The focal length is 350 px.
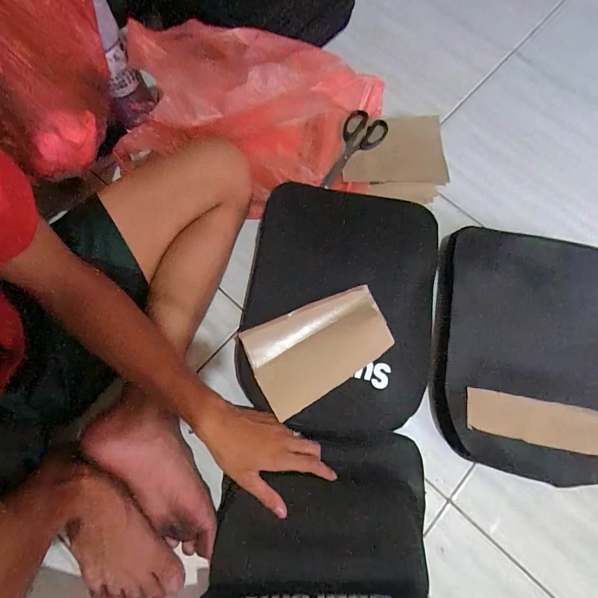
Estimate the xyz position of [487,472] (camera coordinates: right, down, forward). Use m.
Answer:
(0.267, 0.246, 0.497)

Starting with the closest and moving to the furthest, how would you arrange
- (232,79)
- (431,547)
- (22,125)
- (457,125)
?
(22,125)
(431,547)
(232,79)
(457,125)

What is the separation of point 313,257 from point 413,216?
0.168 metres

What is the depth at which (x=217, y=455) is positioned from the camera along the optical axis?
1.424 feet

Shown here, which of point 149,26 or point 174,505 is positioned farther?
point 149,26

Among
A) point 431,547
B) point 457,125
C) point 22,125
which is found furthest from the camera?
point 457,125

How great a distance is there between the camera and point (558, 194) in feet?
2.088

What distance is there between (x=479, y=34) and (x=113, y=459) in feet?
4.016

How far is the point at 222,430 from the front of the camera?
0.437 metres

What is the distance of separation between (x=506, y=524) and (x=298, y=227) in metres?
0.521

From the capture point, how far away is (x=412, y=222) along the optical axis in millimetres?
540

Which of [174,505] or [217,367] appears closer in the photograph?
[174,505]

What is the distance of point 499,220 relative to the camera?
66.8cm

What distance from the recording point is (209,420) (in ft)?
1.425

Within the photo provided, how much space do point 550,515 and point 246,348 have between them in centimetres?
47.5

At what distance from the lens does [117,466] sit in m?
0.444

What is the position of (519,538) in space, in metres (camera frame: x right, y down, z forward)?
(0.300, 0.326, 0.478)

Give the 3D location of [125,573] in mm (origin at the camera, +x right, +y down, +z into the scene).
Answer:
(-218, 344, 440)

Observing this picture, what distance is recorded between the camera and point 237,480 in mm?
435

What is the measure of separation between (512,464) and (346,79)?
67.7 cm

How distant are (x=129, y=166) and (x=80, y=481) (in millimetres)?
472

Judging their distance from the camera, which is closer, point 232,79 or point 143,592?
point 143,592

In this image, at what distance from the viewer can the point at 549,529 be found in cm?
47.7
